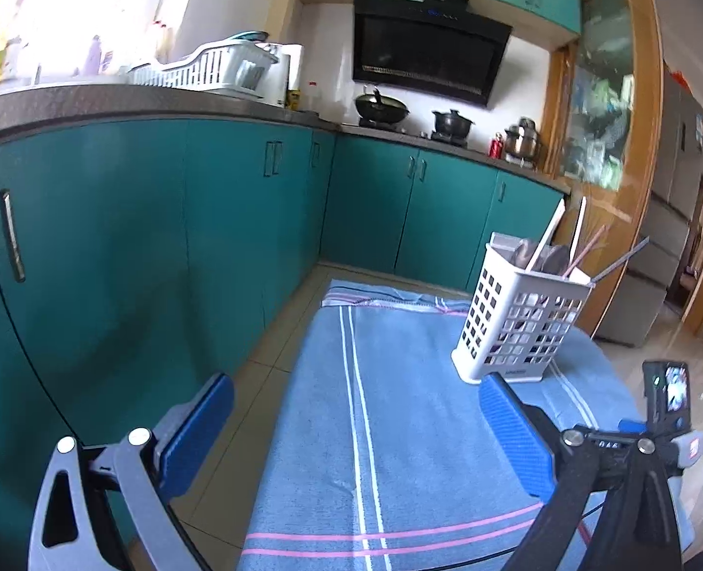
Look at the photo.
- point (148, 216) range from camera: 15.2 inches.
- viewer distance to point (337, 242): 65.2 inches.
- d(point (182, 156), point (568, 199)): 68.6 inches.
- depth order point (366, 46) vs point (406, 324) - farther: Point (366, 46).
- proximity winner point (568, 199) vs point (337, 365): Point (337, 365).
- range to point (182, 156): 16.8 inches.
